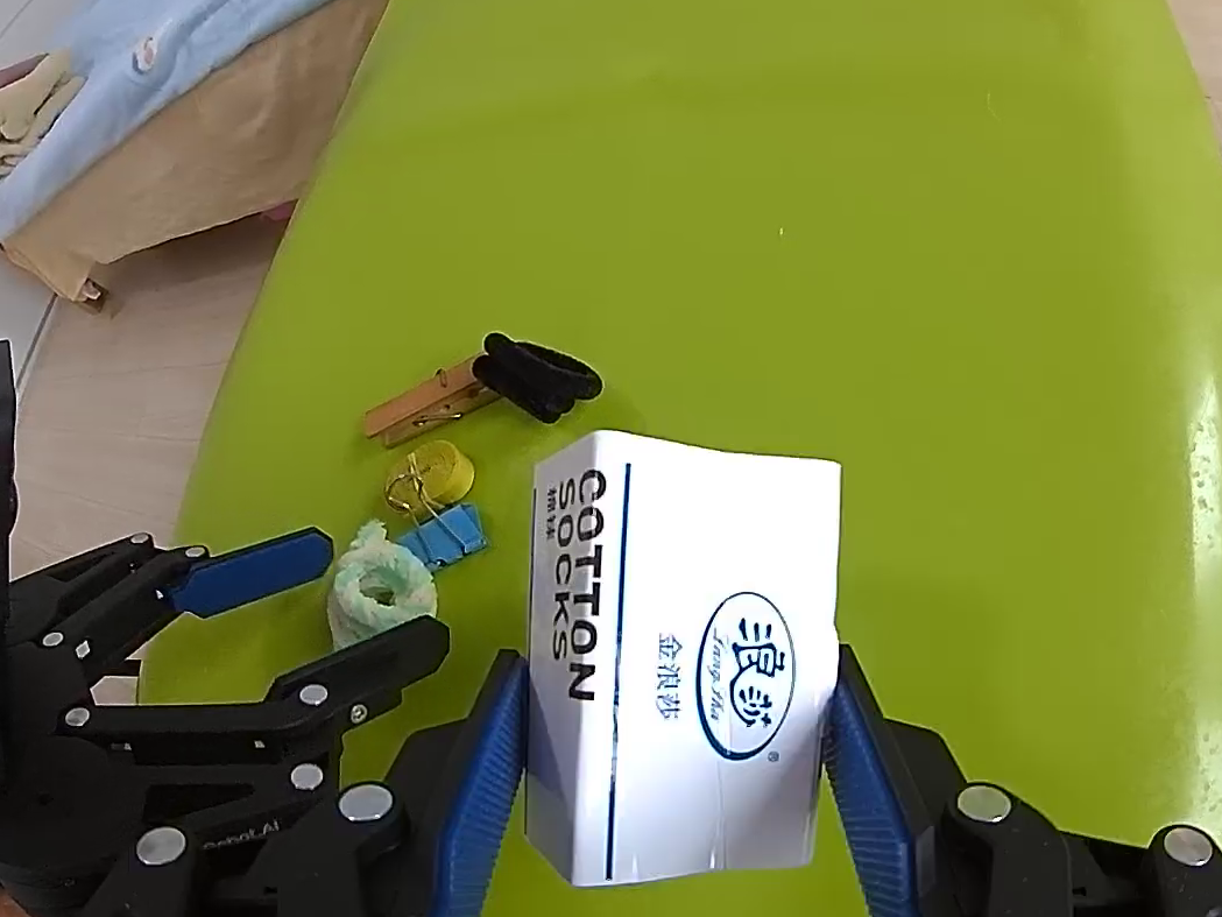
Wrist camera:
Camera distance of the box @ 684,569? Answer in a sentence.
The box @ 684,569 has a depth from the camera of 4.0 inches.
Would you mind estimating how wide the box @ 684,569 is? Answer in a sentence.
The breadth of the box @ 684,569 is about 1.8 inches.
